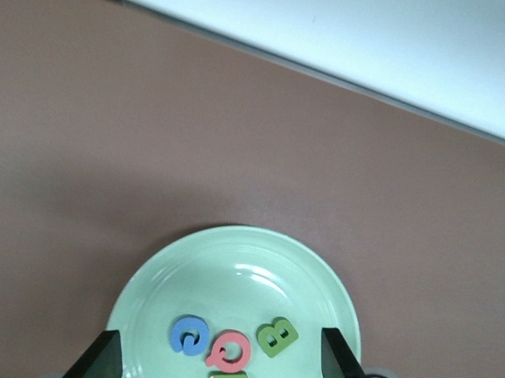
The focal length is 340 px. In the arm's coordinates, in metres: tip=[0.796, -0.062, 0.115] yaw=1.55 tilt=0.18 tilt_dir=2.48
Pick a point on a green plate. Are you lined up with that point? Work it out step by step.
Green plate: at (233, 262)
Spot straight below the gripper: (214, 289)
Error right in the picture ≈ 0.016 m
Error up in the picture ≈ 0.021 m
Picture right, in the arm's axes = (cos(yaw), sin(yaw)) = (cos(1.55), sin(1.55)) = (0.021, 1.000)
Picture up, in the arm's axes = (-sin(yaw), cos(yaw)) = (-1.000, 0.021)
Move = error right × picture right + error up × picture up = 0.016 × (0.021, 1.000) + 0.021 × (-1.000, 0.021) = (-0.021, 0.016) m
Goal = tip + move = (0.796, -0.062) + (-0.021, 0.016) = (0.775, -0.046) m
Distance to move = √((-0.021)² + 0.016²) = 0.026 m
Lined up (within 0.02 m)? 0.026 ≥ 0.02, so no
